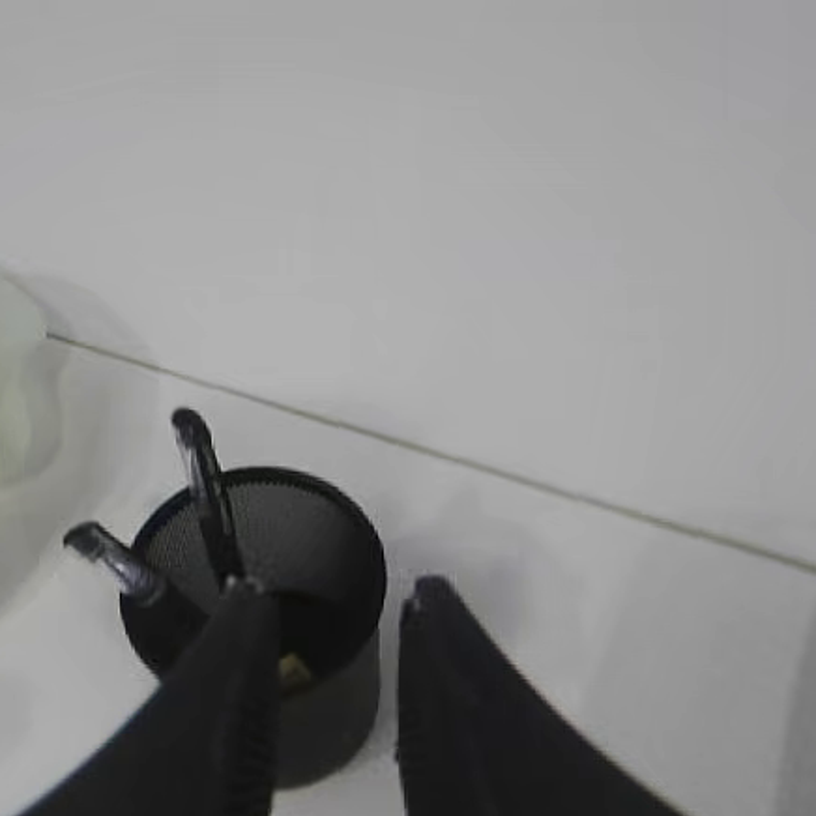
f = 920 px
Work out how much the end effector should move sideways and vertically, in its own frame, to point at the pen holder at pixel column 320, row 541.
Left by 0.1 cm, down by 10.7 cm.
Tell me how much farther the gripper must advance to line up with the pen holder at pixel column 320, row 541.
~18.4 cm.
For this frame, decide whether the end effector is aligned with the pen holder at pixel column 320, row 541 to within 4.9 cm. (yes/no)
No.
